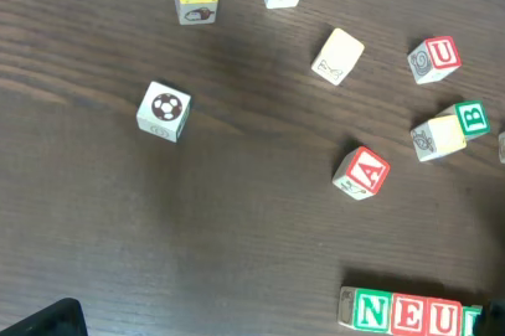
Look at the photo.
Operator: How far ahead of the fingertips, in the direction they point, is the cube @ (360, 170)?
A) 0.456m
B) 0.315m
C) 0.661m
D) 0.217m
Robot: D) 0.217m
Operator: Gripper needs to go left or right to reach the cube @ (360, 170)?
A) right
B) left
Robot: A) right
